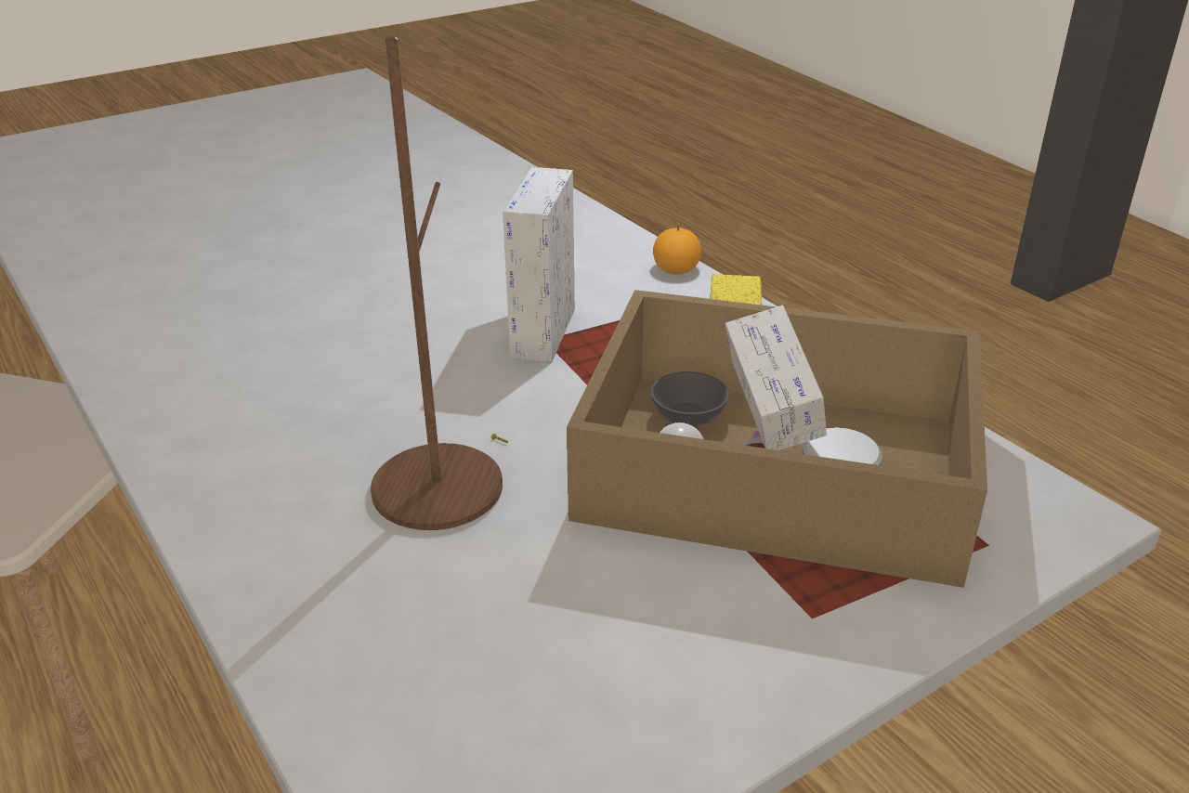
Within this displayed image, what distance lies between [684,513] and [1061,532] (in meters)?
0.394

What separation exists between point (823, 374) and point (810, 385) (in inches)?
7.93

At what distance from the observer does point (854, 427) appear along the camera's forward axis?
1.300 meters

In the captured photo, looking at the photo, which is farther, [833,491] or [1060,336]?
[1060,336]

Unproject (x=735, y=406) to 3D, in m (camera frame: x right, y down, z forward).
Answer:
(0.170, 0.012, 1.339)

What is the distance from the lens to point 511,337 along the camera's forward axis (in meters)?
1.419

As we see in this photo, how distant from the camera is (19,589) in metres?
1.617

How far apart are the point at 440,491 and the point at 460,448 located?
0.263ft

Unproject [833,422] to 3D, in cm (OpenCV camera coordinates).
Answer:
(28.3, 3.0, 131.0)

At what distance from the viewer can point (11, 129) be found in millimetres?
4392

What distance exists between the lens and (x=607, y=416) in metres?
1.219

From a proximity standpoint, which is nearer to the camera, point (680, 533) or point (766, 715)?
point (766, 715)

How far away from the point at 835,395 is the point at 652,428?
227 millimetres

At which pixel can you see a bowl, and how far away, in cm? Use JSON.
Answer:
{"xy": [689, 397], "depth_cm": 134.0}

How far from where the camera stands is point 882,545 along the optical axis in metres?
1.076

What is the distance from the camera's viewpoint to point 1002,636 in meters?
1.039

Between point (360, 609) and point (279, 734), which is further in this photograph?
point (360, 609)

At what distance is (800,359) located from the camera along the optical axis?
1.147 metres
